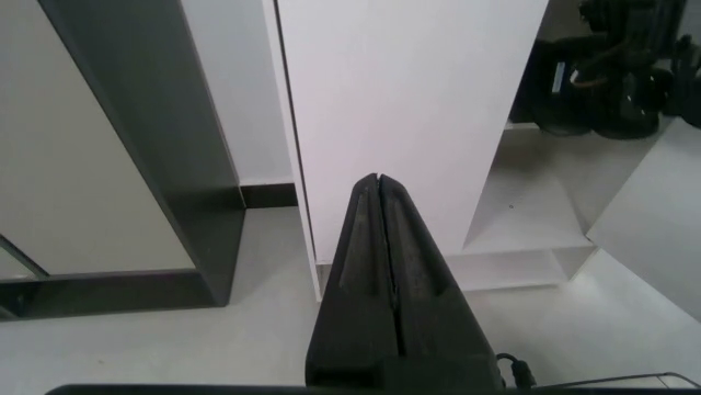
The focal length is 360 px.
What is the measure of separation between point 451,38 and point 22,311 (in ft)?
3.202

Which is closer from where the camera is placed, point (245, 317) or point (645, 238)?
point (645, 238)

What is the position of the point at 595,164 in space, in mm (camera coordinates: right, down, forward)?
(480, -76, 666)

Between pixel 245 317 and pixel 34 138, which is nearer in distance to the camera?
pixel 34 138

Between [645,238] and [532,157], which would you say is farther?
[532,157]

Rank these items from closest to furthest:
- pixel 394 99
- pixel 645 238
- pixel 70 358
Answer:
pixel 394 99 → pixel 645 238 → pixel 70 358

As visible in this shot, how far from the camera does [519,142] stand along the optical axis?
0.825m

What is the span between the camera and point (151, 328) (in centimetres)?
74.8

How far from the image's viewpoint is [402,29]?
1.187ft

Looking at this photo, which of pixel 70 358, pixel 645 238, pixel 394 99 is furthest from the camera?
pixel 70 358

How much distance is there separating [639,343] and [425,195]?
0.592 metres

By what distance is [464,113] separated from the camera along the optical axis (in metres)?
0.438

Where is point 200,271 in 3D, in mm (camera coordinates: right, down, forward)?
(-268, 125, 654)

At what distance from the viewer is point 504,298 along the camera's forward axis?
77.4cm

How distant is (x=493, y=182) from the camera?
2.527 feet

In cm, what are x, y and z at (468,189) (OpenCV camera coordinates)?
(18.7, -2.2, 53.6)

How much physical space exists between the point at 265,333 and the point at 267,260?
16.9 centimetres

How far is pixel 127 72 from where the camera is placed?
1.479ft

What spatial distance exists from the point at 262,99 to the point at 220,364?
0.543 m

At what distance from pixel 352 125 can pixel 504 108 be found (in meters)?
0.191

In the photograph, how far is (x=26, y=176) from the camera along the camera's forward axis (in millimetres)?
474

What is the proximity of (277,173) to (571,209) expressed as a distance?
66.2 cm

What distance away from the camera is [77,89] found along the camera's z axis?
0.386 m
